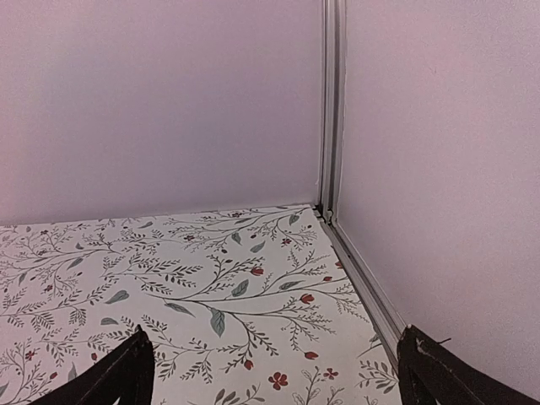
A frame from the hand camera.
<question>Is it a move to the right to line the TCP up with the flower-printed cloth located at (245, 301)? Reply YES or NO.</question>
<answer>NO</answer>
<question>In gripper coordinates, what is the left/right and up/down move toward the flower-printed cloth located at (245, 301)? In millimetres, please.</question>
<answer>Go 29 mm left and 140 mm down.</answer>
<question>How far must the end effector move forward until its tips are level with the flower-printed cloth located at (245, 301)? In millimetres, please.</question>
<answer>About 163 mm along the axis.</answer>
